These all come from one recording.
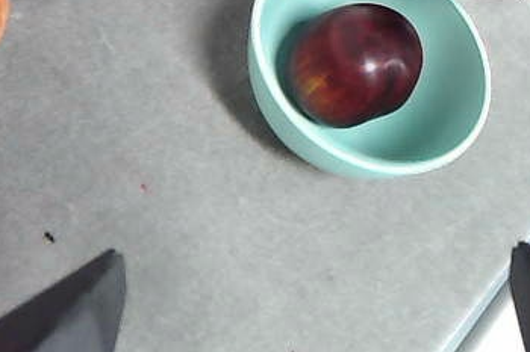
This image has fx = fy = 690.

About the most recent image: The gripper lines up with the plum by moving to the right.
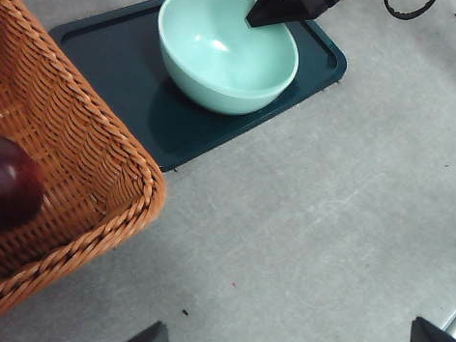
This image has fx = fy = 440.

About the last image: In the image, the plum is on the left.
